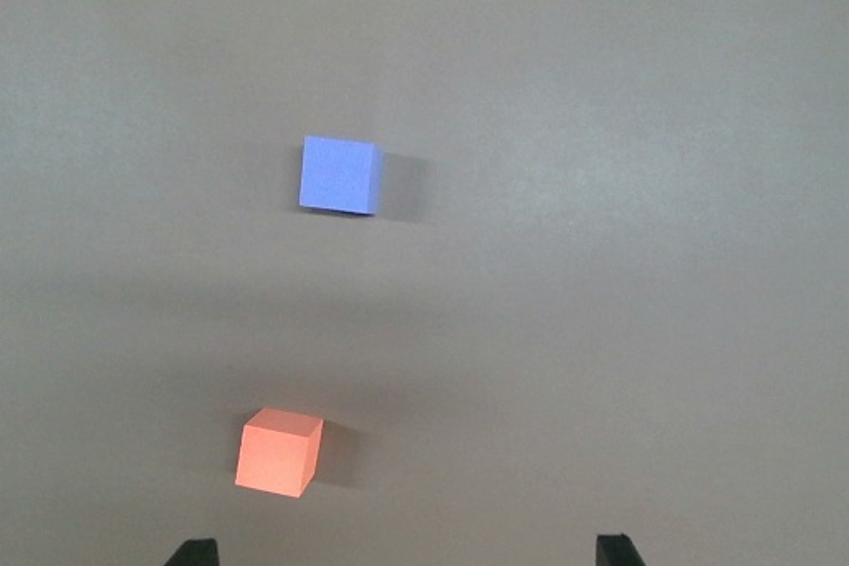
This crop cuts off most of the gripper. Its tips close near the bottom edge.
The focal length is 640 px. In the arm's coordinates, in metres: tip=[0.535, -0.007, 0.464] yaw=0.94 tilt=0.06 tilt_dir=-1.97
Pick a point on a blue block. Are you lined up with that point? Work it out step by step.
Blue block: pixel (341, 171)
Spot straight below the gripper: (463, 314)
Gap right in the image ≈ -0.102 m
Gap up in the image ≈ 0.133 m
Image right, in the arm's axes = (cos(yaw), sin(yaw)) = (cos(0.94), sin(0.94)) = (0.590, 0.808)
Image up, in the arm's axes = (-sin(yaw), cos(yaw)) = (-0.808, 0.590)
Move = gap right × image right + gap up × image up = -0.102 × (0.590, 0.808) + 0.133 × (-0.808, 0.590) = (-0.168, -0.004) m
Target = tip + move = (0.535, -0.007) + (-0.168, -0.004) = (0.367, -0.011) m
Distance to move = √((-0.168)² + (-0.004)²) = 0.168 m
Lined up (within 0.02 m)? 0.168 ≥ 0.02, so no
